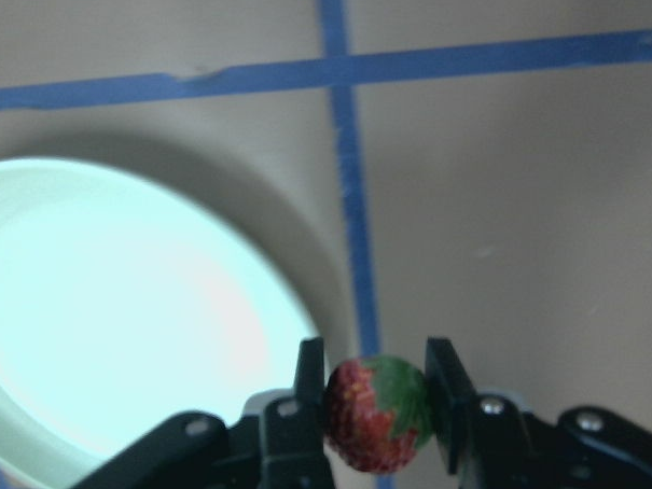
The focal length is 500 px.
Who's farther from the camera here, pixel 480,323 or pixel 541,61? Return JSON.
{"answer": "pixel 480,323"}
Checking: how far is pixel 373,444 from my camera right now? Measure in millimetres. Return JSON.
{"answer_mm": 130}
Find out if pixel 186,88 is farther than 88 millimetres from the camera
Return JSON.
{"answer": true}
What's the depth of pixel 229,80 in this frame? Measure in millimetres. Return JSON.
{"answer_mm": 183}
